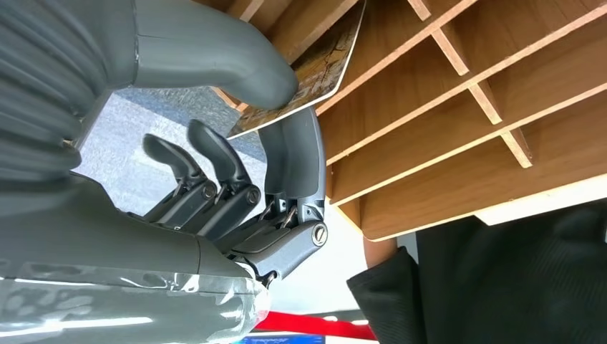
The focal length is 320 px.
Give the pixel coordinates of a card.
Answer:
[315, 68]

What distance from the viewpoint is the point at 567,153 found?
12.5cm

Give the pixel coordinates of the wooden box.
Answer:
(457, 107)
